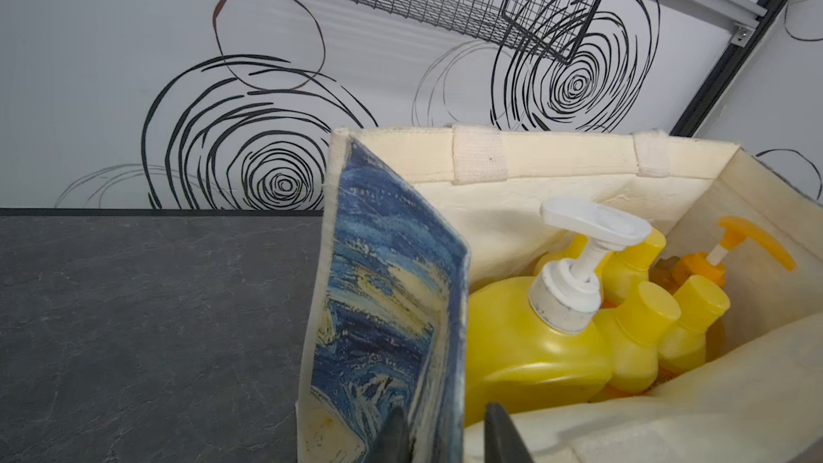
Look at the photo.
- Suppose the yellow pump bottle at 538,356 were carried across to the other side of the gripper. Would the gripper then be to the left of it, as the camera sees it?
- No.
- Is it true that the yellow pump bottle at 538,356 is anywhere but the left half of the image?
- Yes.
